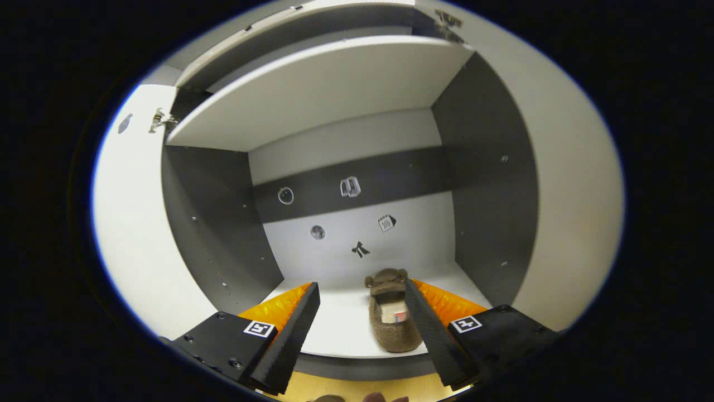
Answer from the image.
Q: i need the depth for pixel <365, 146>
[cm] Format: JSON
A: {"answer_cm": 39.4}
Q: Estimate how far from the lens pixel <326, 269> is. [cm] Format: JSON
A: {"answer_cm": 45.1}
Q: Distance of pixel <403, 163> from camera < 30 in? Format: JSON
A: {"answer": true}
